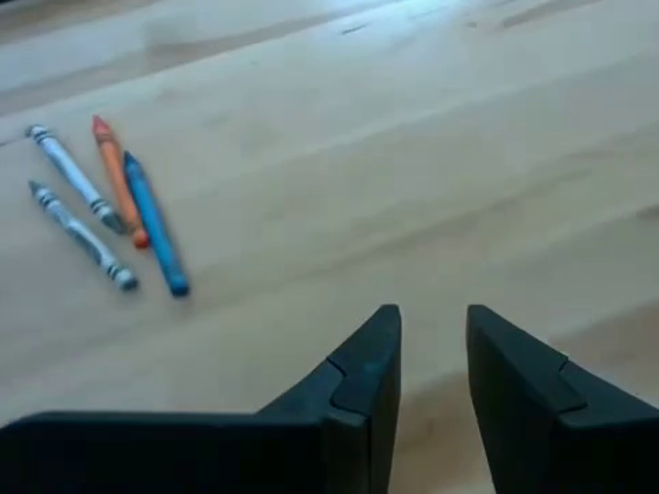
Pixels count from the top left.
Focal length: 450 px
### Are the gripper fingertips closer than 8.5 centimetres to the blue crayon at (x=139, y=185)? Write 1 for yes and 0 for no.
0

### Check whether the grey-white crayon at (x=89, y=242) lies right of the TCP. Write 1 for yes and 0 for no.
0

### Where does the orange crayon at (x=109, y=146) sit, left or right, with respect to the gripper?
Left

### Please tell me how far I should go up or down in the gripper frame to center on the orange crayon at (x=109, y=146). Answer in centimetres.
Up by 2.6 centimetres

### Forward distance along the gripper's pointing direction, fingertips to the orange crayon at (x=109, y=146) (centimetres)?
15.4 centimetres

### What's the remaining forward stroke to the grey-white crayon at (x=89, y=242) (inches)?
4.6 inches

